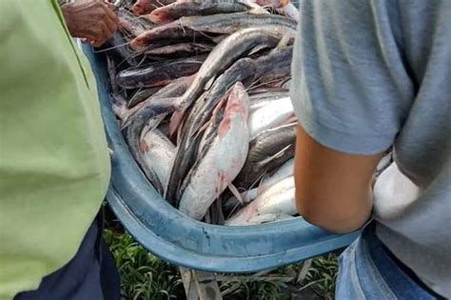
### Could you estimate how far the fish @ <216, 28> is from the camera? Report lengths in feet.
approx. 9.4 feet

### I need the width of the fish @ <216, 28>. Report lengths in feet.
approx. 0.3 feet

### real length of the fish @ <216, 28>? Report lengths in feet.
approx. 1.5 feet

